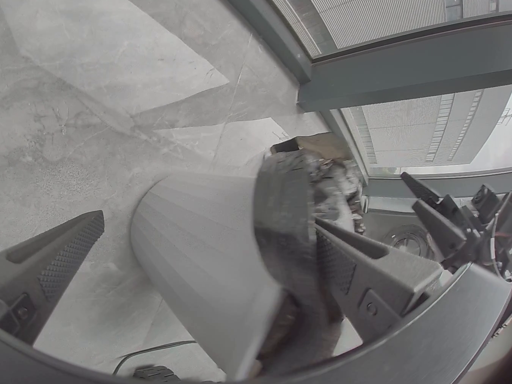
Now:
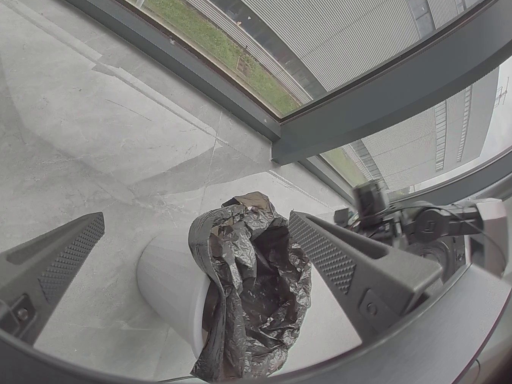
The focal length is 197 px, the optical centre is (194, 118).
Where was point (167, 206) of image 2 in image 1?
[177, 140]
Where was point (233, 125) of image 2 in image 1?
[262, 53]
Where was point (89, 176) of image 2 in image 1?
[71, 90]
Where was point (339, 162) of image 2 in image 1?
[358, 123]
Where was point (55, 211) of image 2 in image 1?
[19, 140]
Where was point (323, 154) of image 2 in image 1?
[343, 110]
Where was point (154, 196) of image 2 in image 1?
[162, 125]
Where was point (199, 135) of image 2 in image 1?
[224, 55]
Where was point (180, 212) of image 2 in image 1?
[193, 150]
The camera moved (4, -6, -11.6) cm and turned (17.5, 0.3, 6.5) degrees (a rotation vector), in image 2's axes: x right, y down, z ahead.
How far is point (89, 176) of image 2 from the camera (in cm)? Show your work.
In image 1: (71, 90)
Lens distortion: too large to triangulate
Depth ≈ 34.6 cm
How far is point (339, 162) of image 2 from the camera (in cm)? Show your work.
In image 1: (358, 123)
Lens distortion: too large to triangulate
Depth ≈ 86.1 cm
